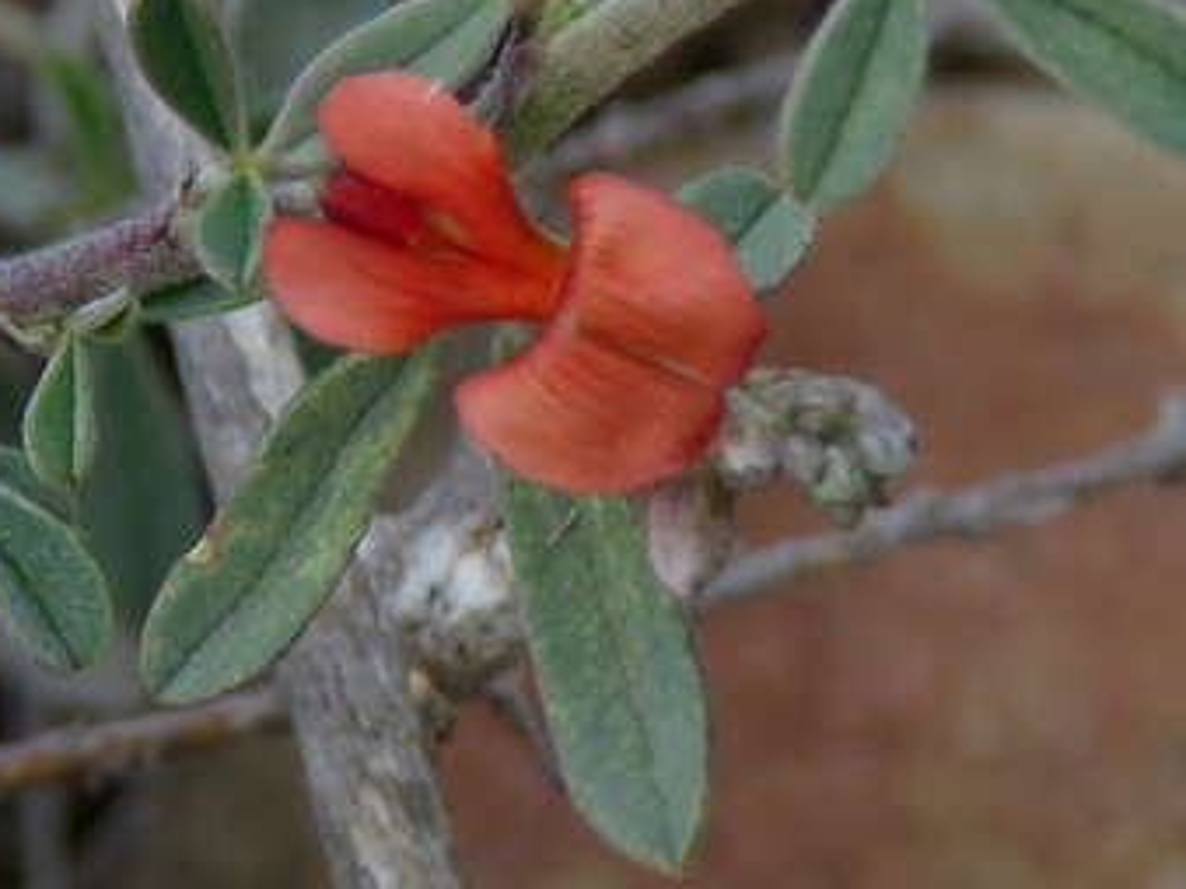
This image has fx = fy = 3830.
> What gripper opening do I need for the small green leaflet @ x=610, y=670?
My estimate is 0.5 cm.
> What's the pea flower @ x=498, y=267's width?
Probably around 0.7 cm.
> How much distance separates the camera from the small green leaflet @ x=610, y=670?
It's 11.8 cm away.
